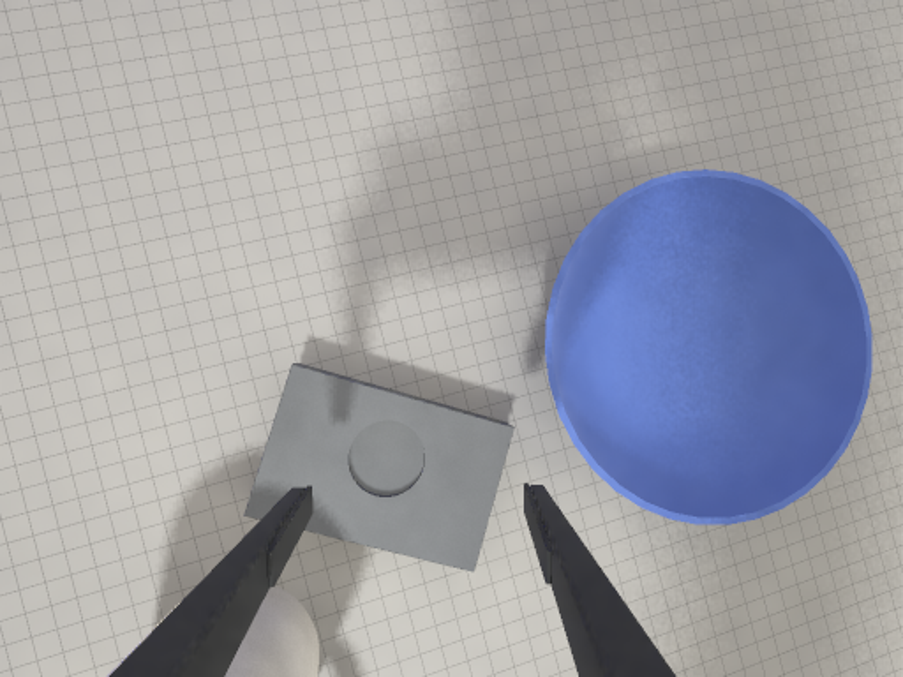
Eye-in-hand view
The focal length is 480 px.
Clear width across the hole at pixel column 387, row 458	3.2 cm
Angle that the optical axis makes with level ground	82 degrees
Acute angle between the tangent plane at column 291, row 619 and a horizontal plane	87 degrees
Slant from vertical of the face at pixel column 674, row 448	56 degrees
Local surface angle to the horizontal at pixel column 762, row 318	33 degrees
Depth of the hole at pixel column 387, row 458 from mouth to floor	0.3 cm
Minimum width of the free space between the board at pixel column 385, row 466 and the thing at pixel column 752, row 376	2.2 cm
